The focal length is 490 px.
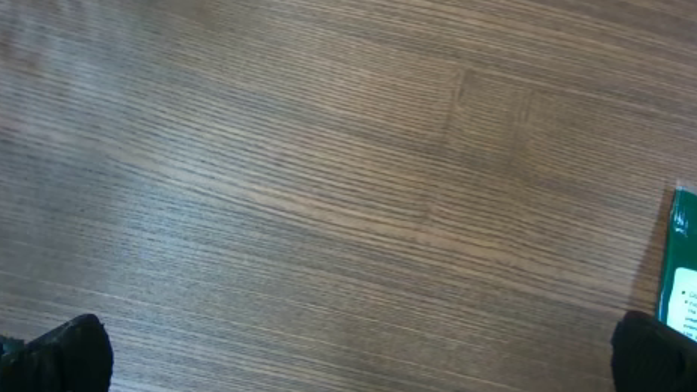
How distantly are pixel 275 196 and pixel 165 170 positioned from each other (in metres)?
0.055

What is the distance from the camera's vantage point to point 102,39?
247 millimetres

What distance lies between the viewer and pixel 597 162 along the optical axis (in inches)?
9.71

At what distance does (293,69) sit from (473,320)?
15.3 cm

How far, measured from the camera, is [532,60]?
0.252 meters

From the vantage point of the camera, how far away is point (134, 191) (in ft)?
0.785

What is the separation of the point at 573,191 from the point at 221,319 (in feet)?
0.605

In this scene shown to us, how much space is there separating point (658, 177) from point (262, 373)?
0.727ft

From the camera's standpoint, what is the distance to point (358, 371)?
0.764 feet

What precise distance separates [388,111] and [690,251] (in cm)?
16.6

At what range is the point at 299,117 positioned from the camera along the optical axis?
9.66 inches

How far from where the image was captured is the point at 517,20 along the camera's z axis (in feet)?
0.835

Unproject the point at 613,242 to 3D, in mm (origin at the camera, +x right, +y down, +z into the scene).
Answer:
(134, 23, 242)

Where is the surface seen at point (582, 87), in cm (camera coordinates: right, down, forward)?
(12.4, -5.8, 25.1)

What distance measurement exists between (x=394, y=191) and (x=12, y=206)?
183 millimetres

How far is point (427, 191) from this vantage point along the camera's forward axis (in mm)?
243

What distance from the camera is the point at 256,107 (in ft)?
0.805

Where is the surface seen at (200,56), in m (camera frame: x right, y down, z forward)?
(-0.075, -0.072, 0.248)
